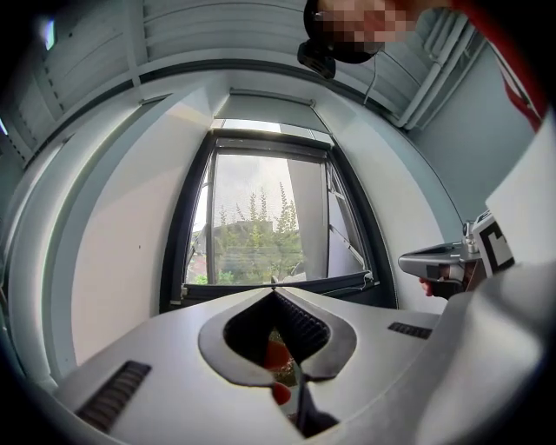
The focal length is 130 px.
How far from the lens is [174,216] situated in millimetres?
342

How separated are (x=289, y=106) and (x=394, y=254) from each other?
1199mm

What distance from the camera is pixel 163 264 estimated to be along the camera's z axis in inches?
11.00

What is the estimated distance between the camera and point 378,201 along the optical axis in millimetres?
478

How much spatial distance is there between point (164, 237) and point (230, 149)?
1.935 ft

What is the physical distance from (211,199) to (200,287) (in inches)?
18.02

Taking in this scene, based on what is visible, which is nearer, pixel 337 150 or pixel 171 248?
pixel 171 248

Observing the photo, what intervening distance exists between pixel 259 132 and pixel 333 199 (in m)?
0.568

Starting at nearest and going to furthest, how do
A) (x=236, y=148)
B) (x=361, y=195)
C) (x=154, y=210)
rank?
(x=154, y=210) < (x=361, y=195) < (x=236, y=148)

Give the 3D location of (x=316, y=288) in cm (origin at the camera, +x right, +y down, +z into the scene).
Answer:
(12.4, 20.6, 37.3)

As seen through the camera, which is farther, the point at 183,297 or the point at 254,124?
the point at 254,124

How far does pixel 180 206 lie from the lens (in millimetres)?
369

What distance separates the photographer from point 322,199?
32.08 inches

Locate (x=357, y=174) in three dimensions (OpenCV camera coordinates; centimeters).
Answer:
(41.5, -24.9, 59.0)

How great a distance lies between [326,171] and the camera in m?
0.782

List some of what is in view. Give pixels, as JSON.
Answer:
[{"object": "ceiling", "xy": [218, 36]}]

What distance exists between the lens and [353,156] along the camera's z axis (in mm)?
609

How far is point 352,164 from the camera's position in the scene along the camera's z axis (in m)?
0.623
